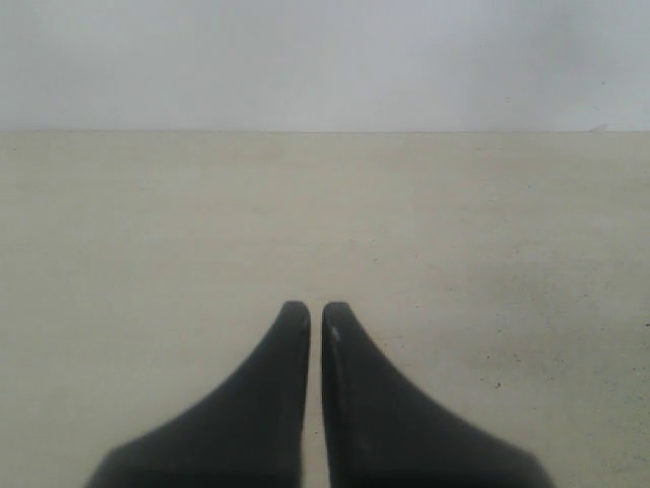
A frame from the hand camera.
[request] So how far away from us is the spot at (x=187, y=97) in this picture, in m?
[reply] 0.657 m.
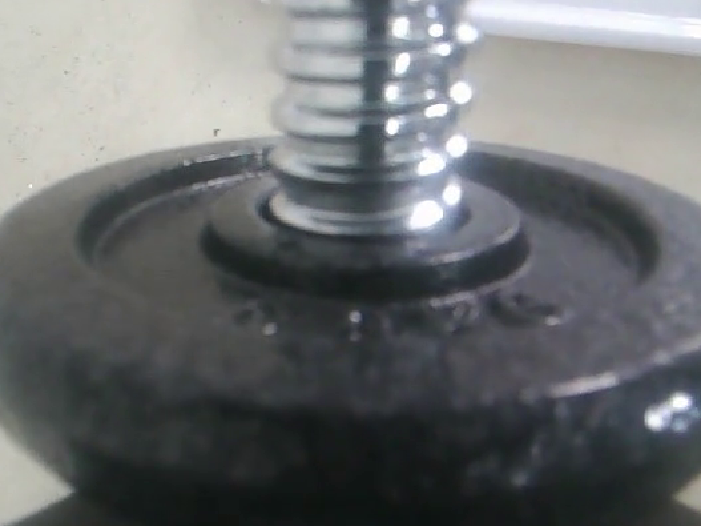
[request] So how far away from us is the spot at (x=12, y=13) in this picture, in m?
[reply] 0.297 m.
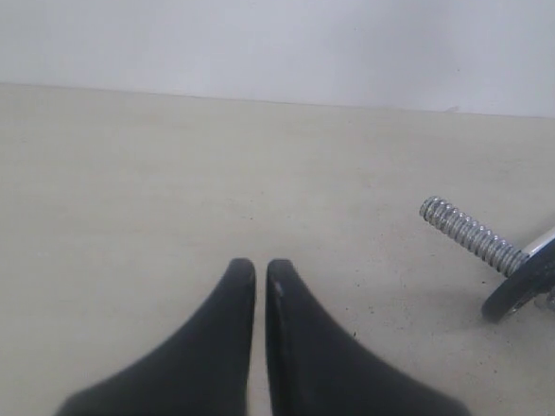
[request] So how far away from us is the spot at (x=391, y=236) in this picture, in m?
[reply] 0.450 m.
